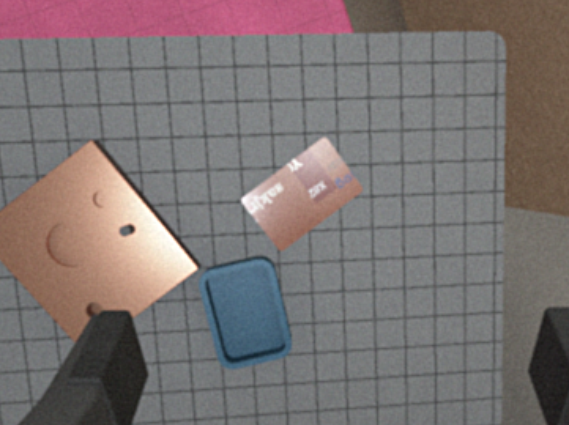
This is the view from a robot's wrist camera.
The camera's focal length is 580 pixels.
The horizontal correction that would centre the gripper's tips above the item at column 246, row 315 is 0.087m.
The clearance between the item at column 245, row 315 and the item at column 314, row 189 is 0.011m.
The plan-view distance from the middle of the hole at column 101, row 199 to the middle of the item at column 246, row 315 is 0.142m.
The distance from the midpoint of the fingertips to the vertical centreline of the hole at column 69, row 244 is 0.179m.
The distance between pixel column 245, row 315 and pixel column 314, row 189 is 0.119m.
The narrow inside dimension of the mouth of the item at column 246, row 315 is 0.051m.
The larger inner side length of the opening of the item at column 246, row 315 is 0.074m.
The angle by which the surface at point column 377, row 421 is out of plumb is 90°.
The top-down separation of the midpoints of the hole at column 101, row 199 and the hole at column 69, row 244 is 0.043m.
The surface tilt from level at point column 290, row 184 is 0°.
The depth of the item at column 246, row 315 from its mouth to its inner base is 0.016m.
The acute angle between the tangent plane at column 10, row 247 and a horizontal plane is 0°.
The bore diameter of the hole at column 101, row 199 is 0.013m.
